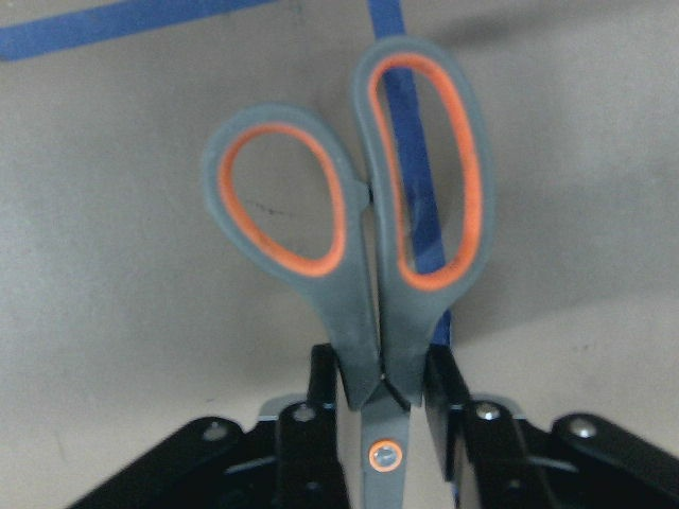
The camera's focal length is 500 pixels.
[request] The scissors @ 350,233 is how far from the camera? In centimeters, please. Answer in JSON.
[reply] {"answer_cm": 14}
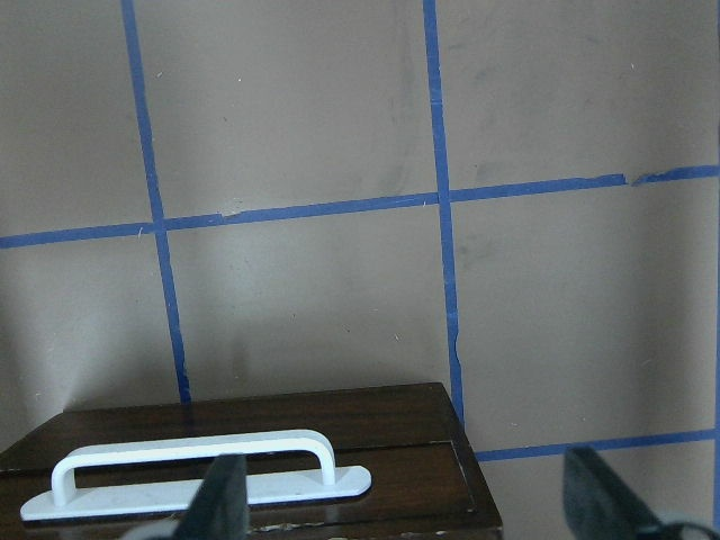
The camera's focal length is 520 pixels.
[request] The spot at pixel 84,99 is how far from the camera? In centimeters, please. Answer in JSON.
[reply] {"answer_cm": 43}
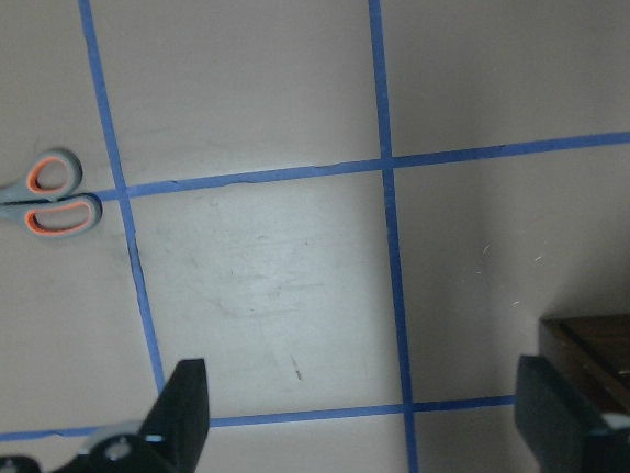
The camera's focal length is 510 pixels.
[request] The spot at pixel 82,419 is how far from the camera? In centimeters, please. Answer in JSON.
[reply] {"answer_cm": 52}
